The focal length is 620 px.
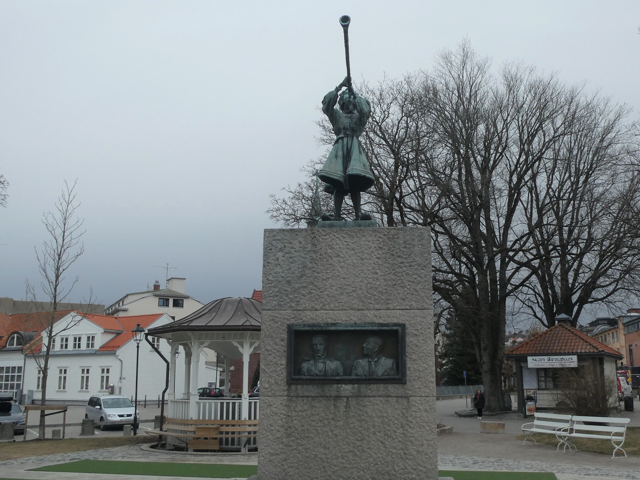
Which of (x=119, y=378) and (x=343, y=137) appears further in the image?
(x=119, y=378)

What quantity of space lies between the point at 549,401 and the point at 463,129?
1238 centimetres

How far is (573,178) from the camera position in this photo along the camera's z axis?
28.8 metres

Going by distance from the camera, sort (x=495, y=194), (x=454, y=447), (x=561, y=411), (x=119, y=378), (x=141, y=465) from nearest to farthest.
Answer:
(x=141, y=465) → (x=454, y=447) → (x=561, y=411) → (x=495, y=194) → (x=119, y=378)

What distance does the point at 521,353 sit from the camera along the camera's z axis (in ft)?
88.9

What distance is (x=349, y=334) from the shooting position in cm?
624

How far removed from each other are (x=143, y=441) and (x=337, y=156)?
14.6 m

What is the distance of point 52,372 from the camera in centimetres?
4503

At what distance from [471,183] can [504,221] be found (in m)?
4.01

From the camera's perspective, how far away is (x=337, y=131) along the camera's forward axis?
24.2 ft

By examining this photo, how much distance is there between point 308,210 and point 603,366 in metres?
14.1

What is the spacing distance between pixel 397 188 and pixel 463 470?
14.6m

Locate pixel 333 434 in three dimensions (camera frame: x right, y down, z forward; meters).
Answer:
(0.13, 1.91, 6.00)

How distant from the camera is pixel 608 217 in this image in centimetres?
2563

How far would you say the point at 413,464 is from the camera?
5.88 m

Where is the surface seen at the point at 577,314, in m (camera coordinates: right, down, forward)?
(12.40, 3.60, 29.32)

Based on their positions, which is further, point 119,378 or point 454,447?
point 119,378

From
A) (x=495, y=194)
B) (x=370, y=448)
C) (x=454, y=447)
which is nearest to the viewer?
(x=370, y=448)

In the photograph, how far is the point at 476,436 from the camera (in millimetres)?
19517

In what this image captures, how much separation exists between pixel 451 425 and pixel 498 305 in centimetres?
679

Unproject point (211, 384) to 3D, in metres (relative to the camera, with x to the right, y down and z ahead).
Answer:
(-8.21, 11.01, 47.03)

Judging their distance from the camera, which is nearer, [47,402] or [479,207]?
[479,207]

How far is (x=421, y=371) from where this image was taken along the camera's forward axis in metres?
6.04
